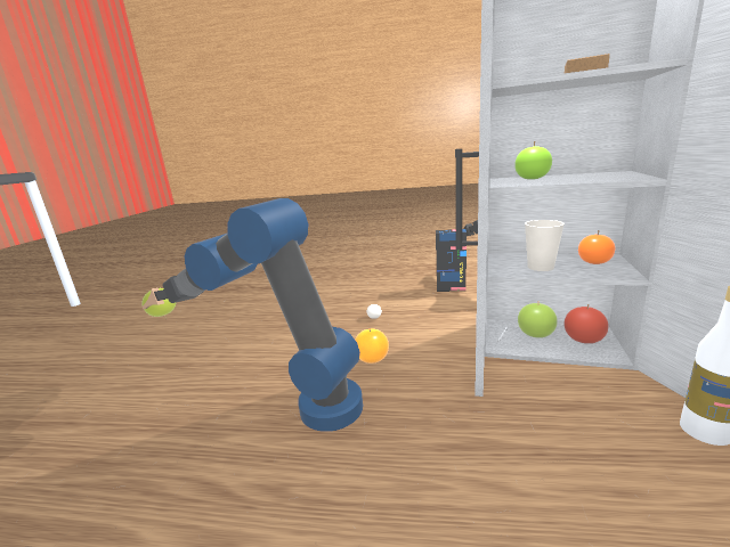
Q: how much further back is the cup at pixel (543, 243) compared to the box at pixel (587, 63)
Answer in cm. Roughly is fine.
A: 12 centimeters
Q: how much further back is pixel (202, 227) compared to pixel (394, 537)
Answer in cm. Roughly is fine.
A: 217 centimeters
Q: how much further back is pixel (491, 309) compared to pixel (642, 490)
Answer in cm. Roughly is fine.
A: 45 centimeters
Q: how much further back is pixel (599, 342) compared to pixel (270, 245)
Answer in cm. Roughly is fine.
A: 25 centimeters
Q: How far off is pixel (189, 417) from whoever took this picture? Answer in cm. Roughly is fine.
A: 69 centimeters
Q: Calculate the distance from the cup at pixel (543, 243) to the box at pixel (587, 63). Answer in cm. Roughly is fine.
A: 31 centimeters
